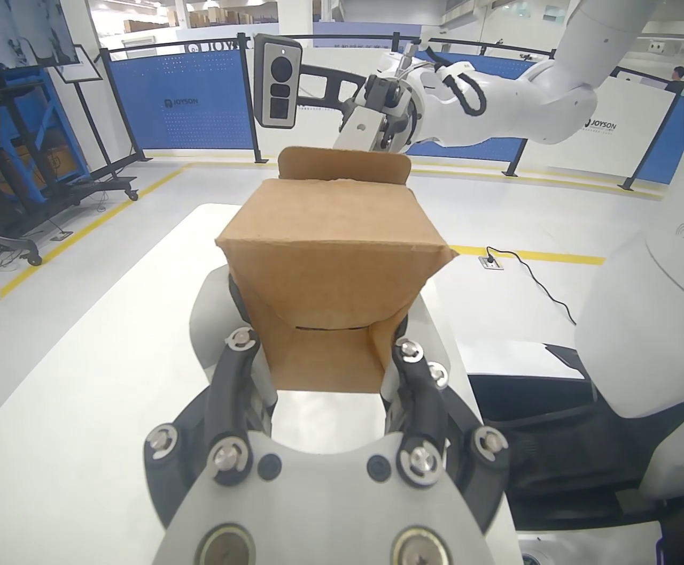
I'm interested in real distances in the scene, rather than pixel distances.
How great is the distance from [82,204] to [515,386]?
10.548ft

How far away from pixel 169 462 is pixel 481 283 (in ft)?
5.355

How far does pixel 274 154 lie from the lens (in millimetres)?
2957

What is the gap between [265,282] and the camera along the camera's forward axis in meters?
0.093

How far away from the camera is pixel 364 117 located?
162 millimetres

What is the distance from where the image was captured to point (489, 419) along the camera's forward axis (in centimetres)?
62.2

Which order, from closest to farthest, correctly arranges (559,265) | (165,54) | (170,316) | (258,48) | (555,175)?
(258,48) → (170,316) → (559,265) → (165,54) → (555,175)

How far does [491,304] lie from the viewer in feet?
4.268

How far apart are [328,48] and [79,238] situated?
2609 millimetres

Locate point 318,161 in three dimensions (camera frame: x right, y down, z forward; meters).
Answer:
(-0.004, -0.062, 0.126)

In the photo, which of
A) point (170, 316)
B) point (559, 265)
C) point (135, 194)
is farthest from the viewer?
point (135, 194)

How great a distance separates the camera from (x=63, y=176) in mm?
2149

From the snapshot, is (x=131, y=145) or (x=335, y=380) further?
(x=131, y=145)

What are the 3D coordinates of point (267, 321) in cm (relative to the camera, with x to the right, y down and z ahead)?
(-2.5, 1.5, 10.8)

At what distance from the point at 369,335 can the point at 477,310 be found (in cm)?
138.0

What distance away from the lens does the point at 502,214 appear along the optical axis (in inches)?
80.71

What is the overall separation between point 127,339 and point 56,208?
7.668 feet

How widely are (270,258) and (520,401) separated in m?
0.771

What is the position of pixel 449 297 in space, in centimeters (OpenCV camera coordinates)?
(64.8, 5.4, 134.0)

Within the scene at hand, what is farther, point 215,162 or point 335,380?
point 215,162

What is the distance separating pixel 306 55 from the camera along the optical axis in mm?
2292

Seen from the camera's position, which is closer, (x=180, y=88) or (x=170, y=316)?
(x=170, y=316)

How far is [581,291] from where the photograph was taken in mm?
1366
